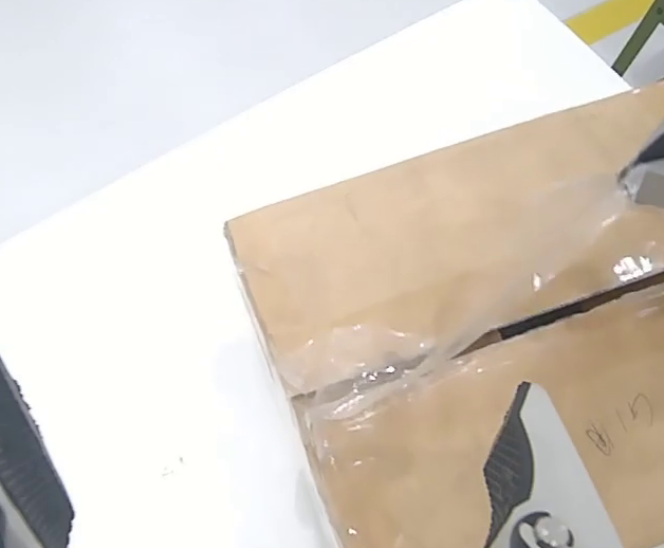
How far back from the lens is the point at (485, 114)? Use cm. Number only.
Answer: 55.7
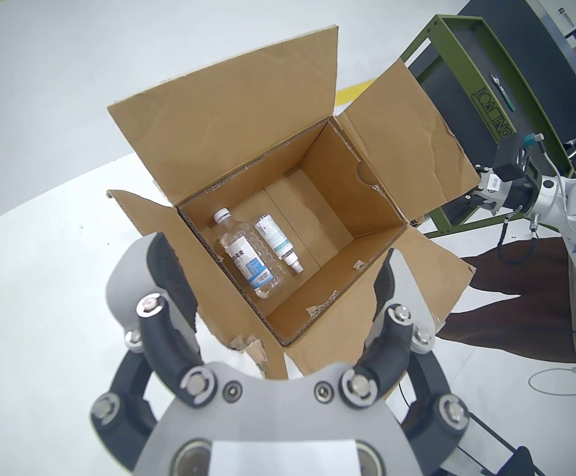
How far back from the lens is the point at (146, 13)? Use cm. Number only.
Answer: 112.0
